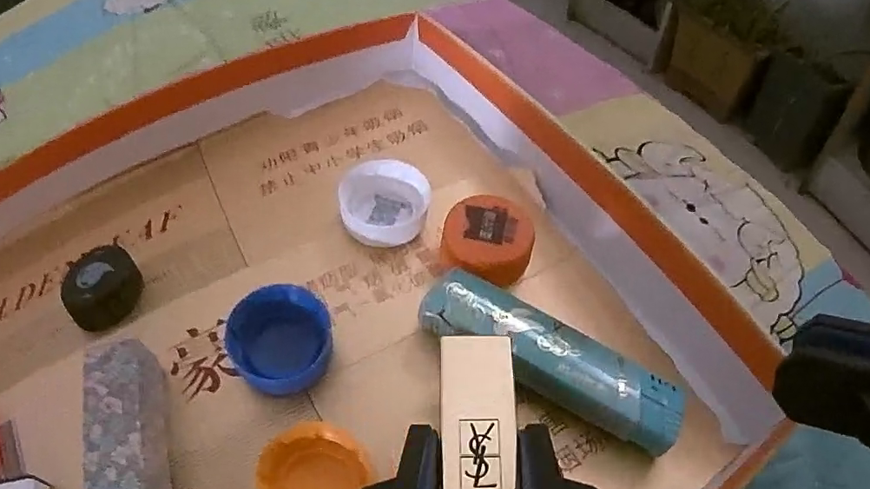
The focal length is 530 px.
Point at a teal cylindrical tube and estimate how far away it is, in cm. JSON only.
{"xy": [556, 360], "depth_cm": 14.6}
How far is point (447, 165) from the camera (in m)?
0.200
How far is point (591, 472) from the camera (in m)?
0.142
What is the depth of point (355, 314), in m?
0.159
